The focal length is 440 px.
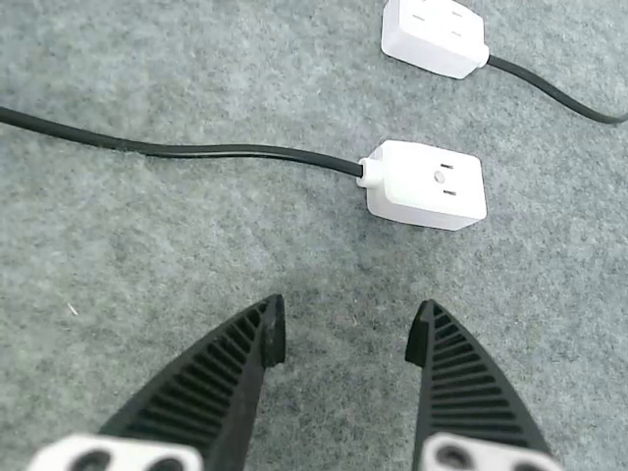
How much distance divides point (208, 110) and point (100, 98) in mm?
38

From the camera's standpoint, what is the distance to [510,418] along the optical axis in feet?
0.276

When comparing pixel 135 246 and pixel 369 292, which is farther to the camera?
pixel 369 292

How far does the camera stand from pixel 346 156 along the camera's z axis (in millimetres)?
194

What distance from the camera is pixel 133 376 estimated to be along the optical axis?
5.55 inches

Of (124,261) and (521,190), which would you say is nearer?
(124,261)

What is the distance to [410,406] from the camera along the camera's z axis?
0.172 metres

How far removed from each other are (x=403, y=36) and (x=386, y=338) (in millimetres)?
138

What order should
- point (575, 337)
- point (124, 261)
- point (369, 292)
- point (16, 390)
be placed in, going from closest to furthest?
point (16, 390) < point (124, 261) < point (369, 292) < point (575, 337)

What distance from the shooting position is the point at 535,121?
249 millimetres

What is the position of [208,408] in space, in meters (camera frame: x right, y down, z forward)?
(-0.023, 0.034, 0.087)

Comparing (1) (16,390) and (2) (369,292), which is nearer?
(1) (16,390)

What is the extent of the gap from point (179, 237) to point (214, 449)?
9.4 centimetres

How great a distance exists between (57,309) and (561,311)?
213mm

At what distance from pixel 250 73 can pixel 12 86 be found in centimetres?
8.6

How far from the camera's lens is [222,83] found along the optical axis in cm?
18.1

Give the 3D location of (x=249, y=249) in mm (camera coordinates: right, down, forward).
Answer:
(-28, 5, 166)

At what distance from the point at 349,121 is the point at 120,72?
0.095 meters

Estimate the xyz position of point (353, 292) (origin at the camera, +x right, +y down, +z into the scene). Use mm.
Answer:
(12, 23, 176)

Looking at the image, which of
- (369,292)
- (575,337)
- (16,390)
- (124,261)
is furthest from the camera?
(575,337)

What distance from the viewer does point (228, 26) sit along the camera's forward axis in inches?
7.50

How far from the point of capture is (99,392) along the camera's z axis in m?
0.137

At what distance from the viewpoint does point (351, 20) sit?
0.718 feet
